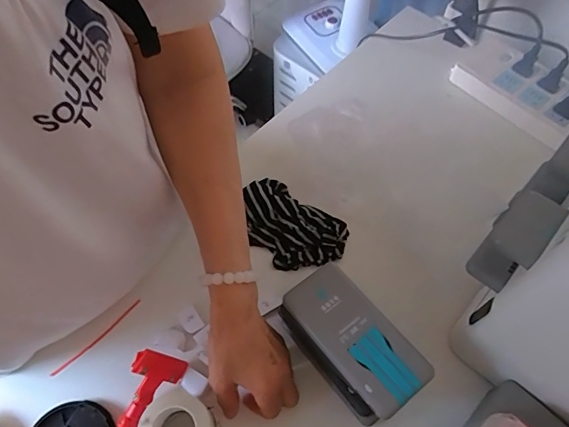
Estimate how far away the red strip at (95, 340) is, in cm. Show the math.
Endpoints: (52, 376), (140, 302)
Real span ≈ 13.1 cm
Span in the image = √((140 - 52)² + (376 - 302)²) = 115 px
Focal length ≈ 420 px
Depth = focal length · real span / span in the image = 420 · 13.1 / 115 = 47.8 cm
